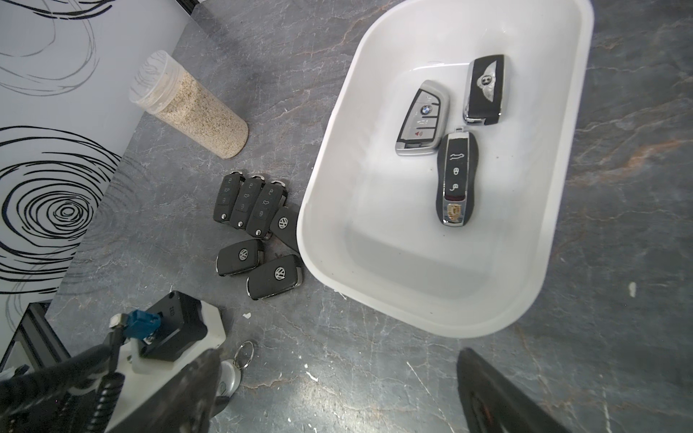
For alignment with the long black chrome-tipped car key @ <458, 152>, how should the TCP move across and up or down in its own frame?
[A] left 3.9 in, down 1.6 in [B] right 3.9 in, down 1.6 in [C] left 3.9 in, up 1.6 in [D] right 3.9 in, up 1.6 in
[D] right 3.9 in, up 1.6 in
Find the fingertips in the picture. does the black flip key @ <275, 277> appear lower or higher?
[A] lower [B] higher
[B] higher
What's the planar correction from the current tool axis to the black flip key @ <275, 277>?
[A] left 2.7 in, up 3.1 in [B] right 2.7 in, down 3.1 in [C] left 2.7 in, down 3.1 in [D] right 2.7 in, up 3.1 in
[C] left 2.7 in, down 3.1 in
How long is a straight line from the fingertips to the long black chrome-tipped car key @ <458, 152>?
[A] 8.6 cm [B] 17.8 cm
[B] 17.8 cm
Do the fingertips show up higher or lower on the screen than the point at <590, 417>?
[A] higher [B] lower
[A] higher
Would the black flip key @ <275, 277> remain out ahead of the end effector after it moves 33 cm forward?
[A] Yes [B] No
[B] No
